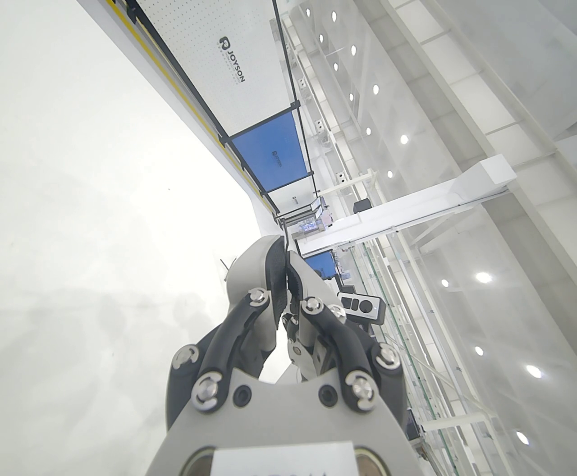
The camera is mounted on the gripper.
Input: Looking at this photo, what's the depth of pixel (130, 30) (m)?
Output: 1.39m
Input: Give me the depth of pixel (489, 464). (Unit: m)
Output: 3.06m
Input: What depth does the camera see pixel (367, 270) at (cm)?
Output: 490cm
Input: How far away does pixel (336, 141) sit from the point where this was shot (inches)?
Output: 203in
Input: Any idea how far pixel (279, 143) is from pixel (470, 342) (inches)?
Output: 177in
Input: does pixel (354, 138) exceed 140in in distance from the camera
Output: yes
